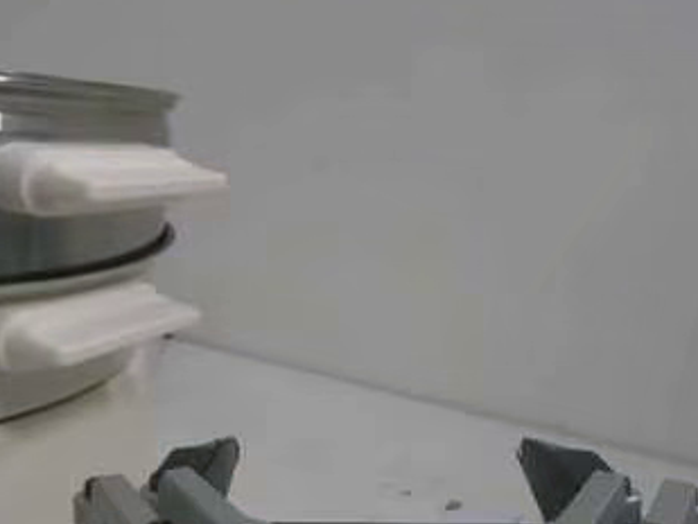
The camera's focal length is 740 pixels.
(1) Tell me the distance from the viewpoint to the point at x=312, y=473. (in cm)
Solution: Estimated at 46.3 centimetres.
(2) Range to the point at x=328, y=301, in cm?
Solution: I'd say 61.8 centimetres.
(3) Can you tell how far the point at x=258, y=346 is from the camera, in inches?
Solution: Close to 25.5 inches.
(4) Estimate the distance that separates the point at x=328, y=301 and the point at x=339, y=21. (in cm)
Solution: 22.5 centimetres
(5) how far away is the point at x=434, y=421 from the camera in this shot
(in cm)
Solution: Looks like 55.9 centimetres.
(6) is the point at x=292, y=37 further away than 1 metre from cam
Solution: nope
